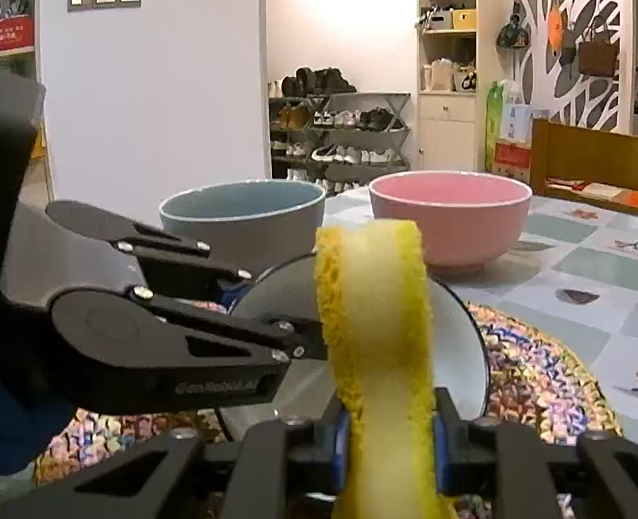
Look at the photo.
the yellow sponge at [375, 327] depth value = 0.12 metres
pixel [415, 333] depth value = 0.13 metres
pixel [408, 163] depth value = 2.98 metres
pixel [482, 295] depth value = 0.42 metres
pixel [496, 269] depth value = 0.48 metres
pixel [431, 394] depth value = 0.12 metres
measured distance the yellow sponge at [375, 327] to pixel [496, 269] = 0.39 metres
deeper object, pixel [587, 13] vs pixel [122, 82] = pixel [587, 13]
